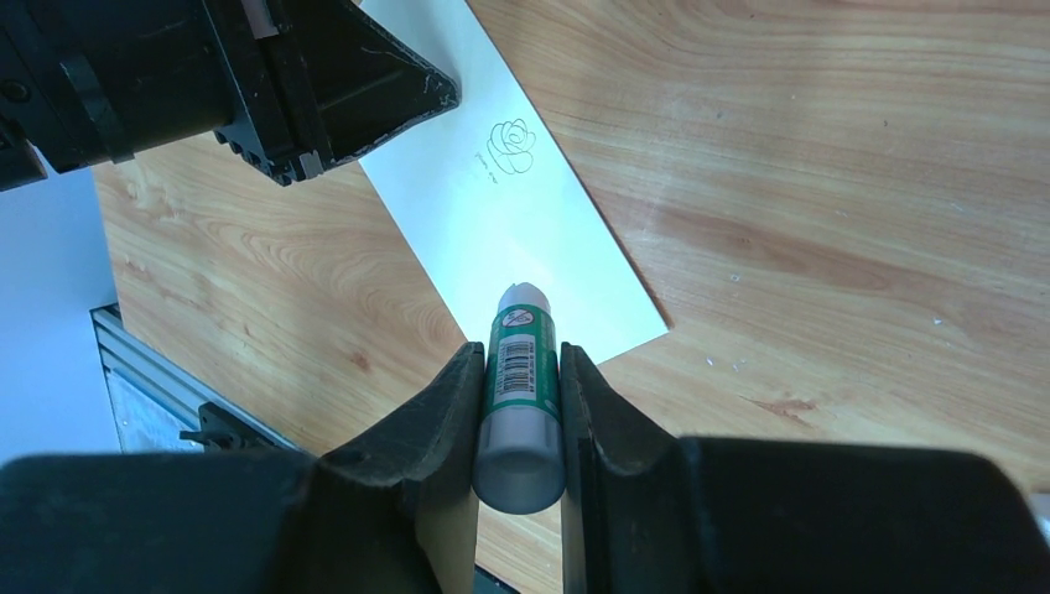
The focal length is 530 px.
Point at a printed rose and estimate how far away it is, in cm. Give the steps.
Pixel: (511, 141)
Endpoints: (511, 121), (511, 173)
Size in the image = 173 - 121 = 52 px
True size ≈ 2.4 cm
Depth = focal length · true size / size in the image = 530 · 2.4 / 52 = 24.5 cm
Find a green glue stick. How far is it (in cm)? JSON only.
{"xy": [519, 463], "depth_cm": 10.4}
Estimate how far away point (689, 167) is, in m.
0.21
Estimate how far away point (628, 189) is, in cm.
23.1
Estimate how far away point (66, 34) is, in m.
0.14
